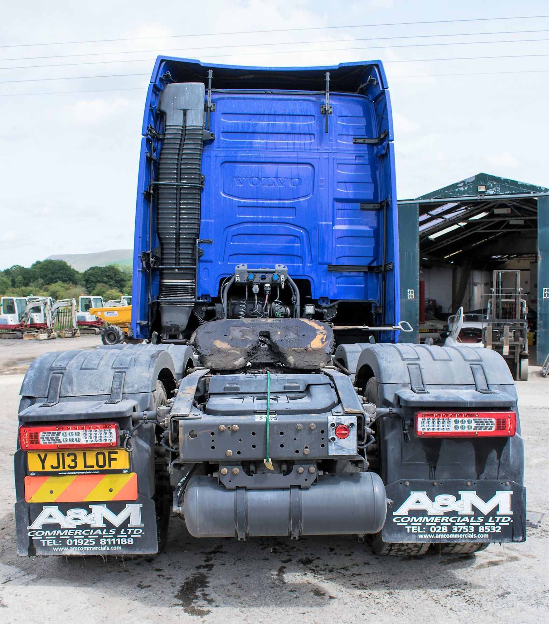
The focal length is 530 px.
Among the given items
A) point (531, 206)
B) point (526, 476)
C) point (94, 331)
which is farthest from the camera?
point (94, 331)

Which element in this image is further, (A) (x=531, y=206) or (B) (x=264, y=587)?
(A) (x=531, y=206)

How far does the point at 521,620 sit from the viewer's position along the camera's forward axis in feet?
8.47

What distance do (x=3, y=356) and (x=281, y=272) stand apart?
1724 cm

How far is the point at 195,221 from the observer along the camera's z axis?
200 inches

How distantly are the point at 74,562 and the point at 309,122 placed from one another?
421cm

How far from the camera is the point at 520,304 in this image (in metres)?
15.1

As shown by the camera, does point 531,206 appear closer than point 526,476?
No

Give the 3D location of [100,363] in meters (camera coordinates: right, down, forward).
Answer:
(-1.03, 0.31, 3.16)

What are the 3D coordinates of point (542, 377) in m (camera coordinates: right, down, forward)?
(5.87, 1.43, 11.70)

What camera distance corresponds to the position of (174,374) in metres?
3.76

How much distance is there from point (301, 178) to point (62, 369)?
9.93 ft

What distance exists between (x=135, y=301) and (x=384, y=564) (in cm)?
303

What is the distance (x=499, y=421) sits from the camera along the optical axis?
2838 millimetres

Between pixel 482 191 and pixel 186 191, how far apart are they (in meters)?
10.1

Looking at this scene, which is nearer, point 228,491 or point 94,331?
point 228,491

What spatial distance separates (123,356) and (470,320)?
21486 millimetres

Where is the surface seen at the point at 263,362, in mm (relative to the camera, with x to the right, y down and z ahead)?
(-80, 363, 3809)

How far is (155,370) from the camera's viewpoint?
318 centimetres

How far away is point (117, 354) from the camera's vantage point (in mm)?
3275

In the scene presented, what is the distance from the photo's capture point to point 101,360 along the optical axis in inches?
126

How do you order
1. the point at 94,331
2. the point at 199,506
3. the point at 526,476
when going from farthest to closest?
the point at 94,331, the point at 526,476, the point at 199,506

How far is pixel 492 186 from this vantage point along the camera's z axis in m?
13.0
